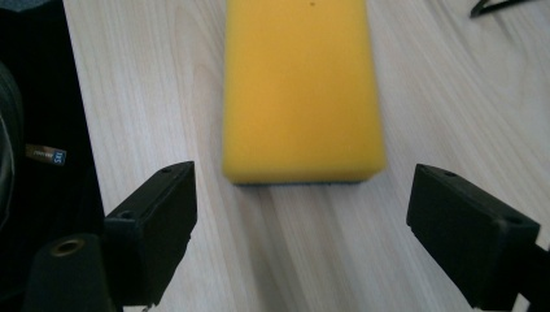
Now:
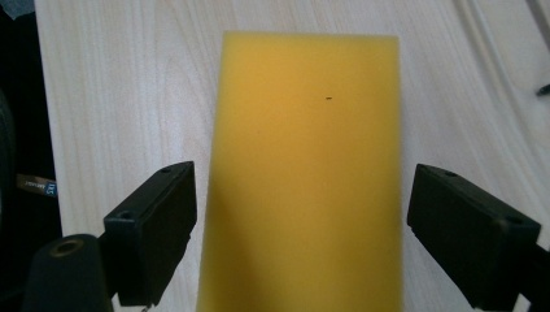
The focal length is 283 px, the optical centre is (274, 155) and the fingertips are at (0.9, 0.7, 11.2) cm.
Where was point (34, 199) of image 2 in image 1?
[44, 167]
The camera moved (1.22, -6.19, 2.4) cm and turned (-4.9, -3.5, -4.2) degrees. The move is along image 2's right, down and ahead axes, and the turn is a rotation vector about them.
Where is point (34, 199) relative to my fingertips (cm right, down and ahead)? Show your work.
In image 1: (44, 167)
Lens distortion: small
Without the rotation = (44, 167) rotated by (4.9, 3.5, 4.2) degrees = (71, 127)
Disparity in y = 127 − 199 = -72 px
Pixels from centre = 127 − 155 = -28 px
Depth = (focal length × move down − pixels from centre × move ahead) ÷ disparity = (283 × (-6.19) − (-28) × 2.4) ÷ (-72) = (-1751.77 − (-67.2)) ÷ (-72) = -1684.57 ÷ (-72) = 23.4 cm
Right of the camera ≈ -20.1 cm
Down from the camera ≈ 3.6 cm
Offset = (right, down, depth) − fingertips = (-20.1, 3.6, 23.4) − (0.9, 0.7, 11.2) = (-21.0, 2.9, 12.2) cm
Would the fingertips close on that exact spot? no
